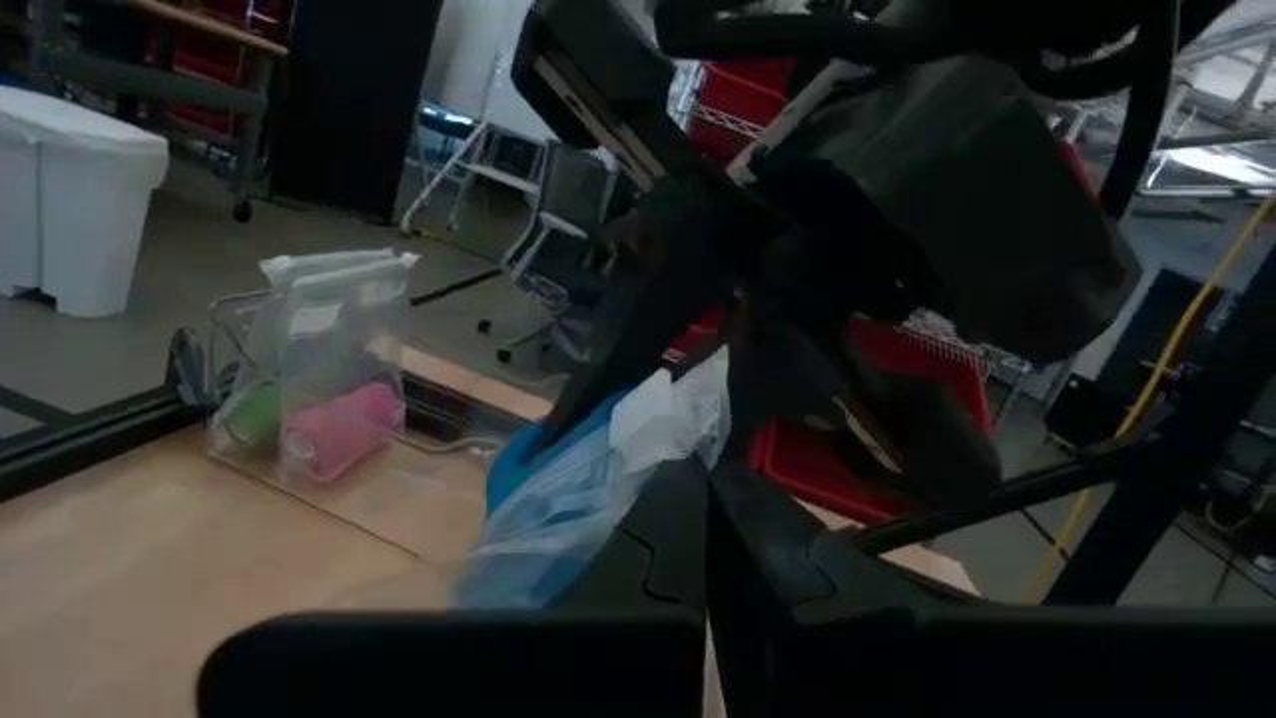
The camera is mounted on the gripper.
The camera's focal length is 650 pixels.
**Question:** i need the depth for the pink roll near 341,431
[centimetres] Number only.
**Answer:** 47.6

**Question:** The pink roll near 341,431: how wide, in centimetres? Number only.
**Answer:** 5.2

